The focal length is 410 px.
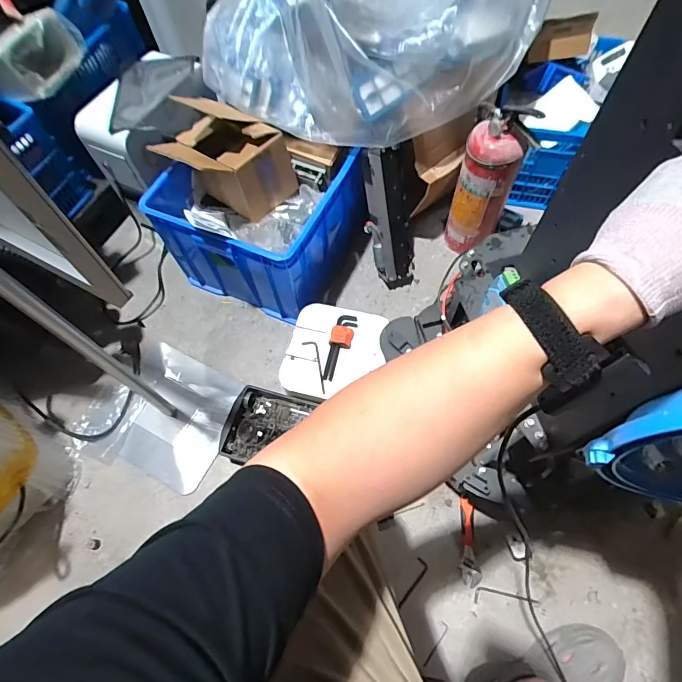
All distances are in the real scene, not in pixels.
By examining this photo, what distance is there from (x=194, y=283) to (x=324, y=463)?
1.074 meters

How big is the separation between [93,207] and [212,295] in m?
0.431

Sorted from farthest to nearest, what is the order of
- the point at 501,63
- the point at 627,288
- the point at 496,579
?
the point at 501,63 > the point at 496,579 > the point at 627,288

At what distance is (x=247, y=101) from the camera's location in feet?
3.364

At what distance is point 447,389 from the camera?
0.258 metres

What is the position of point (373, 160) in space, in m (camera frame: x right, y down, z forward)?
(0.080, -0.436, 1.000)

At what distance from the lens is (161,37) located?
1391 mm

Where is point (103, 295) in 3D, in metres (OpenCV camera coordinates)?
(-0.238, -0.045, 0.414)

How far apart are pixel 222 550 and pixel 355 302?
0.980 meters

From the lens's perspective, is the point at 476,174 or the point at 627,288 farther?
the point at 476,174

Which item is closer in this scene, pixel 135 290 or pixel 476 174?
pixel 476 174

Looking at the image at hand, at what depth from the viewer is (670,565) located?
2.809 feet

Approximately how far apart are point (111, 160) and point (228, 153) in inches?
16.60

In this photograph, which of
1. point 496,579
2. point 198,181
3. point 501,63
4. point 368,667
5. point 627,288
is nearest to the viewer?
point 627,288

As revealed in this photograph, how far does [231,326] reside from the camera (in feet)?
3.838

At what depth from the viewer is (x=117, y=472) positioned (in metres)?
1.008

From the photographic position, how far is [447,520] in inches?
35.65

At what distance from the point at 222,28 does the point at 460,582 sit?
1.355 meters

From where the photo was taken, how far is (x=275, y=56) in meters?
0.974

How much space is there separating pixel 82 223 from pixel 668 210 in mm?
1333

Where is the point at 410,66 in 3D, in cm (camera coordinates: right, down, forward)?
(15.1, -59.7, 90.1)

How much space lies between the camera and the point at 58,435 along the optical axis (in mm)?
1029
